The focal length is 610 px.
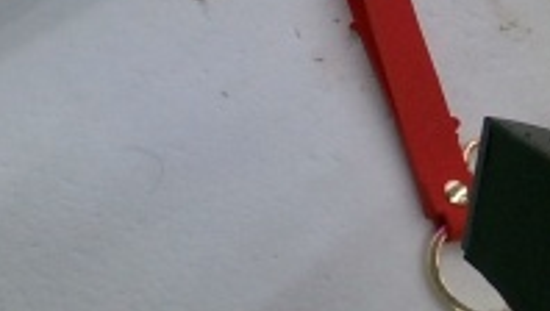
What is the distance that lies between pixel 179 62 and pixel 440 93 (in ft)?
0.28

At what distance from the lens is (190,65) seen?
204 mm

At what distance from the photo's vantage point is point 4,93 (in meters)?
0.18

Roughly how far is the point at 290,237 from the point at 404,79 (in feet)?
0.22

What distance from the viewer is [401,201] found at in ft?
0.65

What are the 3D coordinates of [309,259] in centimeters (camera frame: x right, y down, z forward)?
(0.9, 3.0, 18.2)

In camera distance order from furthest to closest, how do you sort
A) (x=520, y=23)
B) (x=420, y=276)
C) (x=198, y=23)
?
(x=520, y=23)
(x=198, y=23)
(x=420, y=276)

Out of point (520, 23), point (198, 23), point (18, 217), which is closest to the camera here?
point (18, 217)

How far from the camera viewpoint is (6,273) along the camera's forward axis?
0.522 ft

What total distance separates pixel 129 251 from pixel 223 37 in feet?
0.28

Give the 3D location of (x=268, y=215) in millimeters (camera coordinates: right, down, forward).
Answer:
(-3, 18, 185)

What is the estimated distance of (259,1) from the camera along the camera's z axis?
224 mm

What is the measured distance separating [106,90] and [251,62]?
5.1cm

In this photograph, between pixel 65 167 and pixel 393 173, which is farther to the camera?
pixel 393 173

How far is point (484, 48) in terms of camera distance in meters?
0.23

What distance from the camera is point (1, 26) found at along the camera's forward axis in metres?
0.20

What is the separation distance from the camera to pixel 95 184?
17.7 cm

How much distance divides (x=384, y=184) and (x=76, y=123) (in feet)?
0.32

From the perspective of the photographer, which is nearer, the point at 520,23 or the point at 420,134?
the point at 420,134

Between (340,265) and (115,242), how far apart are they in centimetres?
6.5

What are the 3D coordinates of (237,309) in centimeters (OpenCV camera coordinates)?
(-1.1, 4.2, 17.1)

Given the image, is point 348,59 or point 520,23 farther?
point 520,23

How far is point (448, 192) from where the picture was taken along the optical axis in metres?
0.19
